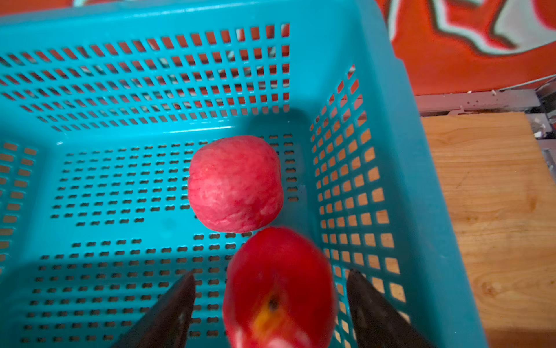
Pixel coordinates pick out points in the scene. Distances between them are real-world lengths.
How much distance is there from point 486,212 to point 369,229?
156 millimetres

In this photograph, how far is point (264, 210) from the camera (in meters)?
0.139

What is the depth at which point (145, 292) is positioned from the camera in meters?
0.174

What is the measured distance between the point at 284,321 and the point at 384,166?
0.082m

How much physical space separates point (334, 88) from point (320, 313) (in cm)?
13.1

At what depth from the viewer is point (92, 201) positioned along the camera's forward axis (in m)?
0.201

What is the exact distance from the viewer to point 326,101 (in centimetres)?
15.8

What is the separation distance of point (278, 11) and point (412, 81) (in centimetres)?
17.3

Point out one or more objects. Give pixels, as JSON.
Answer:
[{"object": "bare red apple", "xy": [279, 289]}]

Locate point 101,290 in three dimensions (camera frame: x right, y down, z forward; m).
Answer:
(-0.156, 0.103, 0.177)

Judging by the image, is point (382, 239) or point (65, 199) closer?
point (382, 239)

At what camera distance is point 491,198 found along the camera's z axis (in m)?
0.180

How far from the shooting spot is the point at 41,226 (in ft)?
0.646

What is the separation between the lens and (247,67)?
0.163 meters

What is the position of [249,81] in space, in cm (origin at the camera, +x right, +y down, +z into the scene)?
(-1.9, -7.1, 16.8)

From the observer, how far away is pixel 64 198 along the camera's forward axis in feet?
0.669

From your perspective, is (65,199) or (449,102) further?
(449,102)
